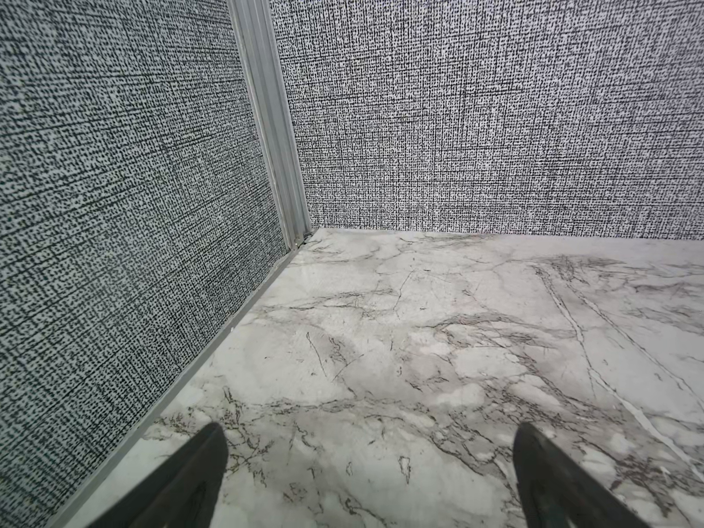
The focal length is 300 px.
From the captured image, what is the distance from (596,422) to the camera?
197 mm

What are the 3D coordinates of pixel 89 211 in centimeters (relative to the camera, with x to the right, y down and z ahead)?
(-22.6, -4.2, 26.4)

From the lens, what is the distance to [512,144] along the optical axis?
1.345 ft

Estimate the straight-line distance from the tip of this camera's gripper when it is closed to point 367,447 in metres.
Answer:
0.129

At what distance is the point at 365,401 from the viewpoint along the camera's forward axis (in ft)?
0.765

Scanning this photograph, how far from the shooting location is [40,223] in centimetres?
23.4

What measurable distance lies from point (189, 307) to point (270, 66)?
0.344 metres

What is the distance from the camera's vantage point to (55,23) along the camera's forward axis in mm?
238

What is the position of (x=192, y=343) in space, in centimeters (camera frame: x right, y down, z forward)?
(-19.3, 9.1, 36.5)

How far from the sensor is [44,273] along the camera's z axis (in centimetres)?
23.7

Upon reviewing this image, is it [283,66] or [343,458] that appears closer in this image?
[343,458]

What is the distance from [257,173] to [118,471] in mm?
376

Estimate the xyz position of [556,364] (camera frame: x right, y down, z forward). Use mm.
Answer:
(169, 78, 237)

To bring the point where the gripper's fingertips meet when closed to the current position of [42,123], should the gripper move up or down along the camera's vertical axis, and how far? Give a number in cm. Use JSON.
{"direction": "up", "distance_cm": 15.0}

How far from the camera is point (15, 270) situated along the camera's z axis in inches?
8.72

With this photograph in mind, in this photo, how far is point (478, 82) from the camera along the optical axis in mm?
390

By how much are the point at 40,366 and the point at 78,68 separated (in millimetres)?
225

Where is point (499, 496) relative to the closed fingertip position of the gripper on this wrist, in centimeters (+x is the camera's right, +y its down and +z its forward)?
(8.5, 7.9, 7.7)

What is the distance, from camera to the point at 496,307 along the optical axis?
0.298 m

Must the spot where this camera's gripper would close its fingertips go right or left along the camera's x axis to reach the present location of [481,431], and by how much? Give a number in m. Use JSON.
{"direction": "right", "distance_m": 0.088}

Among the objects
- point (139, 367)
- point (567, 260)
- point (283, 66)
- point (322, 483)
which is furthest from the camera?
point (283, 66)

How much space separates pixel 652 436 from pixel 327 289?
297 mm

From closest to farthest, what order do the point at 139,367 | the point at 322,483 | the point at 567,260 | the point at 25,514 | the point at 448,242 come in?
the point at 322,483 < the point at 25,514 < the point at 139,367 < the point at 567,260 < the point at 448,242

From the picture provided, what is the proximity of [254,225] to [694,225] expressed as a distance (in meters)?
0.620

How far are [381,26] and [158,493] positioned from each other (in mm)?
479

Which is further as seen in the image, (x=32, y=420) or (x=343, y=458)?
(x=32, y=420)
